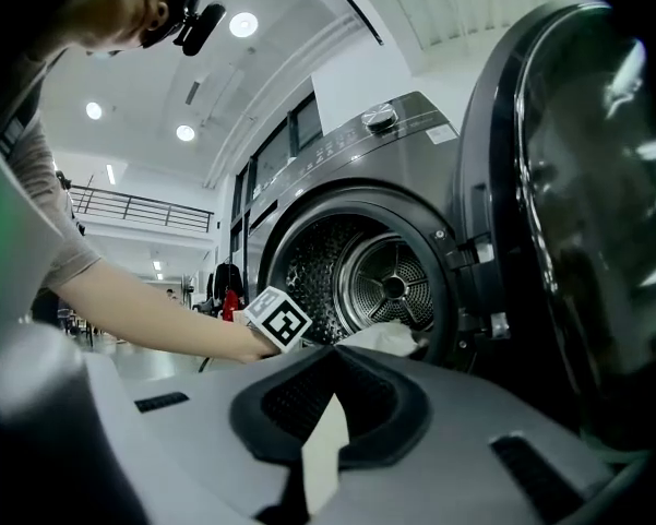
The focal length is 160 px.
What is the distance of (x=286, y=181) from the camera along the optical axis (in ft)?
1.266

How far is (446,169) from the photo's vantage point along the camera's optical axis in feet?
0.574

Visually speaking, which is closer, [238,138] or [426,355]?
[426,355]

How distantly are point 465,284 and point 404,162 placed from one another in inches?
7.50

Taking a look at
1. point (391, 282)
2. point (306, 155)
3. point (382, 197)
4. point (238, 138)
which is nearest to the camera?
point (382, 197)

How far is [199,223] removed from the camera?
13.216 feet

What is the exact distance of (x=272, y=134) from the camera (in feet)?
10.560

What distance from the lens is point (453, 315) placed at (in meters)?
0.169

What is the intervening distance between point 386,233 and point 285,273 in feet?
1.521

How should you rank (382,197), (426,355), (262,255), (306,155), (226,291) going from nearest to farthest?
1. (426,355)
2. (382,197)
3. (306,155)
4. (262,255)
5. (226,291)

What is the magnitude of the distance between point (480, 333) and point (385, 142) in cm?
29.8

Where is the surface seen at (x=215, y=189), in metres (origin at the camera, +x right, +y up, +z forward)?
(-3.635, 2.352, 4.506)

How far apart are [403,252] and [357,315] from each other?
14.20 inches

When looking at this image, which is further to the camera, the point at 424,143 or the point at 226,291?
the point at 226,291

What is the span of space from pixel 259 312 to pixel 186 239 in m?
5.245

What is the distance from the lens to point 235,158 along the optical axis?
3759 millimetres

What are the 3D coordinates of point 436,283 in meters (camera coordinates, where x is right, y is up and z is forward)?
(0.138, -0.027, 0.187)

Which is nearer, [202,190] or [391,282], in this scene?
[391,282]

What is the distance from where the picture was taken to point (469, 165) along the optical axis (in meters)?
0.110

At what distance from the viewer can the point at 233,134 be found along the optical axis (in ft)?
10.198

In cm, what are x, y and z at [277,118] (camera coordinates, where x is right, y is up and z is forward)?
(-114.4, 320.6, 291.2)

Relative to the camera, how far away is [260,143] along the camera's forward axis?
343.4cm

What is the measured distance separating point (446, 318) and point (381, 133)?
1.007 feet
